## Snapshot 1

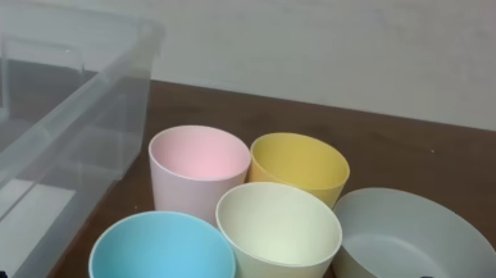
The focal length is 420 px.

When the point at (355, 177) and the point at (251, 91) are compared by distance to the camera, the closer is the point at (355, 177).
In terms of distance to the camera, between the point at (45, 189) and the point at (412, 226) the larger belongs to the point at (412, 226).
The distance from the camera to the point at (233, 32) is 0.581 meters.
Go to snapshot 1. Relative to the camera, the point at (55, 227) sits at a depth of 0.276 meters.
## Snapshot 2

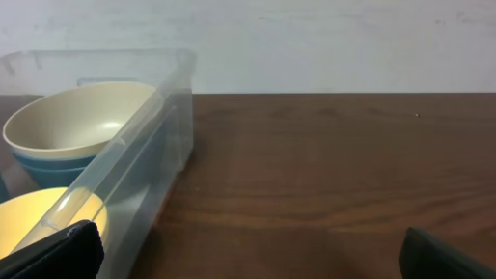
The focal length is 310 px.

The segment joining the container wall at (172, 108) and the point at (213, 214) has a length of 0.123 meters.
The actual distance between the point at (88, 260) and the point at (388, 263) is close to 0.268 meters.
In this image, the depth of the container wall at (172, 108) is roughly 0.327 meters.
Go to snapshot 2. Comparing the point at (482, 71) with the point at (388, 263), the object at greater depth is the point at (482, 71).
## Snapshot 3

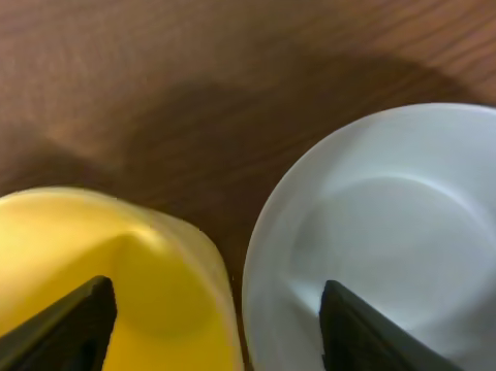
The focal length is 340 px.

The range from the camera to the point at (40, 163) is 0.155 meters.
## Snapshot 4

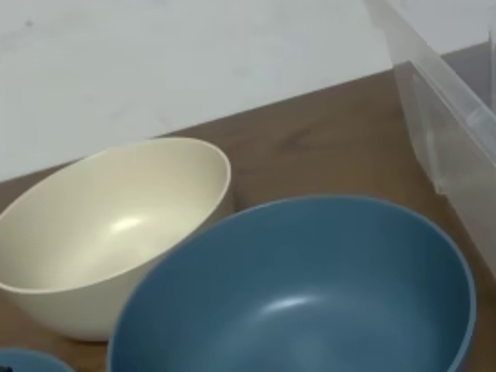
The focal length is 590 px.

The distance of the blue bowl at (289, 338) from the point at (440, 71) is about 0.168 meters.
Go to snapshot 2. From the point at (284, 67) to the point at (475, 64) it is 0.341 meters.
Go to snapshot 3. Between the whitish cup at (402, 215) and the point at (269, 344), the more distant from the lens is the whitish cup at (402, 215).
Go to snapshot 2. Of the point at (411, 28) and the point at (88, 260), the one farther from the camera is the point at (411, 28).
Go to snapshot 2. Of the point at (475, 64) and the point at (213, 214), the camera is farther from the point at (475, 64).
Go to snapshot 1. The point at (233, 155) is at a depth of 0.334 meters.
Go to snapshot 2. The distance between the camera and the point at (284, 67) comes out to 0.586 meters.
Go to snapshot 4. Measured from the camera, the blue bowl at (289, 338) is 0.334 meters away.
